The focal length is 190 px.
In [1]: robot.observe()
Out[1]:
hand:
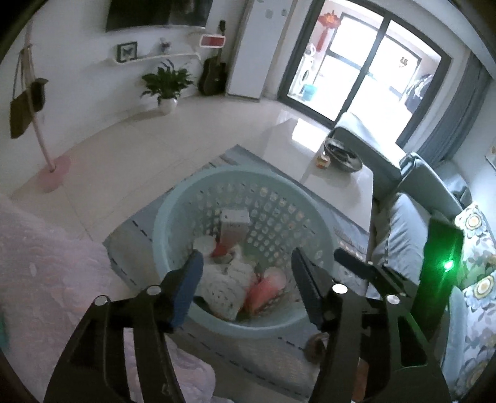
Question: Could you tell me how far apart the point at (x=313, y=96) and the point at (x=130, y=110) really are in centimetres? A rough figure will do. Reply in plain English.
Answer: Roughly 291 cm in a straight line.

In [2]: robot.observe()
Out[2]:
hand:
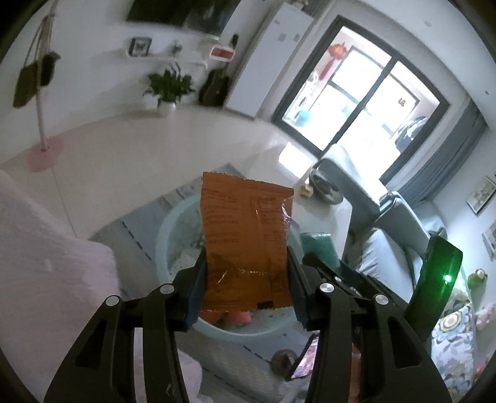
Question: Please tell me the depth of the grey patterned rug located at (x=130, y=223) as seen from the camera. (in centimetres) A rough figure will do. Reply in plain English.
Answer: 47 cm or so.

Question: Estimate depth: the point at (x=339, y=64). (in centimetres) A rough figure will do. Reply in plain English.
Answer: I'd estimate 262 cm.

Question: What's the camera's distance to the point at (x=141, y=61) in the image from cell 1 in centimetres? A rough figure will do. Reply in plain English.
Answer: Approximately 111 cm.

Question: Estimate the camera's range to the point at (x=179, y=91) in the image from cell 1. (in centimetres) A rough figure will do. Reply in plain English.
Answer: 146 cm or so.

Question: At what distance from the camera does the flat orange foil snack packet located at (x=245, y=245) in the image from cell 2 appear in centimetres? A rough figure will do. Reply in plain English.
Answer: The camera is 11 cm from the flat orange foil snack packet located at (x=245, y=245) in the image from cell 2.

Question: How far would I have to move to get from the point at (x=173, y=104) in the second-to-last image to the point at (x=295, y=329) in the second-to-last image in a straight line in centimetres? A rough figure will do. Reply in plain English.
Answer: It's about 191 cm.

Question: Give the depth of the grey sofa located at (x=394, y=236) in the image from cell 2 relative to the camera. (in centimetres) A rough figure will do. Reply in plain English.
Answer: 126 cm from the camera.

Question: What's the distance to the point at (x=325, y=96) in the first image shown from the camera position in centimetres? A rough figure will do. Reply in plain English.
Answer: Around 280 cm.

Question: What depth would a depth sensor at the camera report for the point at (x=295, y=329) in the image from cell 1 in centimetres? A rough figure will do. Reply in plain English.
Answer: Somewhere near 18 cm.

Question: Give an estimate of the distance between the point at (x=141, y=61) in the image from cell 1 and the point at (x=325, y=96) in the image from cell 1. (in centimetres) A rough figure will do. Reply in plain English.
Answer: Around 294 cm.

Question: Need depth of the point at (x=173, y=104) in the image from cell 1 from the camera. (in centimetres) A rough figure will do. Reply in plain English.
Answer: Close to 153 cm.

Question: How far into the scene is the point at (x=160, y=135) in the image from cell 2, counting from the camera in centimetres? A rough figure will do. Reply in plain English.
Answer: It's 140 cm away.

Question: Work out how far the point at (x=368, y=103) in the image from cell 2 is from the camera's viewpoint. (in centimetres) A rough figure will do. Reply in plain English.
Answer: Roughly 203 cm from the viewpoint.

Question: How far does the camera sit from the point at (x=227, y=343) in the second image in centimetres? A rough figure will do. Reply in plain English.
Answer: Estimated at 39 cm.

